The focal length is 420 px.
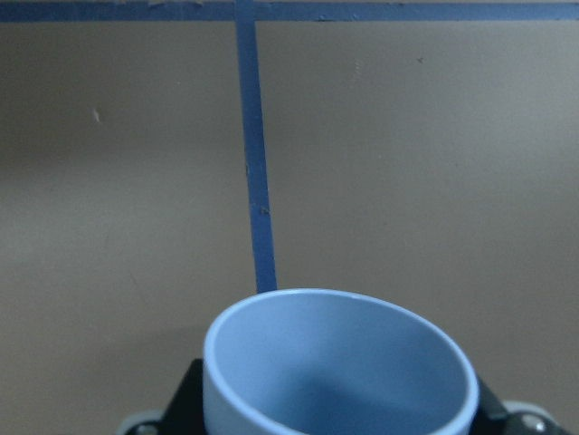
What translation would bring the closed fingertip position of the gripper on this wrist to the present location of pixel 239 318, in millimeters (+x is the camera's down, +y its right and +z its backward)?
(-19, -32, -3)

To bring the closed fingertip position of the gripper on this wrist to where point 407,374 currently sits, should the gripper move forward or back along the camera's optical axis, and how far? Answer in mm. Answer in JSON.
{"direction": "back", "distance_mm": 23}

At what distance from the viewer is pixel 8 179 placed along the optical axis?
0.20 m

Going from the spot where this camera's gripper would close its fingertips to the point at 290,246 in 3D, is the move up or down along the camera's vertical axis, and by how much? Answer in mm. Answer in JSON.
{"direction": "up", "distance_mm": 44}

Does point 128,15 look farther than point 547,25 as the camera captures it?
No

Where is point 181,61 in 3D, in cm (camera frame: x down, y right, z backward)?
(-7.9, -5.5, -21.0)

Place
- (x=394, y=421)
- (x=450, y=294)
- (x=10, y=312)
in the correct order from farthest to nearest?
(x=450, y=294) > (x=10, y=312) > (x=394, y=421)

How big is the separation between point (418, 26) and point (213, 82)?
0.11m

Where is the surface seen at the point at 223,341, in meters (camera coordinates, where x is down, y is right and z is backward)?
(0.044, -0.024, -0.153)

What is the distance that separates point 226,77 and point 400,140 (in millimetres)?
96

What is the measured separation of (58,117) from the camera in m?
0.20

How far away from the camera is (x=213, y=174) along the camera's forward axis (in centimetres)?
21.0

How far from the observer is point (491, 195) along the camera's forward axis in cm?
22.7

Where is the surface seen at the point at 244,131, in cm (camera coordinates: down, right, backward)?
(-4.4, -2.3, -21.3)

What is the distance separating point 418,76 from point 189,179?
13.2 centimetres

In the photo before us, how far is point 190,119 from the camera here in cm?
21.0

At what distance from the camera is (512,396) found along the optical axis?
22.5 cm

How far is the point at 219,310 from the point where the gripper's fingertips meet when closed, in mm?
68

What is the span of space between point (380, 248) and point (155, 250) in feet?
0.37

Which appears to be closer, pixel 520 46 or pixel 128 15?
pixel 128 15

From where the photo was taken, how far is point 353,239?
0.22 m

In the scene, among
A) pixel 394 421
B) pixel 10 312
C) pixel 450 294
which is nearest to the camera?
pixel 394 421

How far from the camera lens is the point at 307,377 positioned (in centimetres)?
14.3

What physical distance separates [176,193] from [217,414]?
4.62 inches

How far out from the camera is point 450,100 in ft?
0.74

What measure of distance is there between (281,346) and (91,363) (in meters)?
0.11

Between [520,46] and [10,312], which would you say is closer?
[10,312]
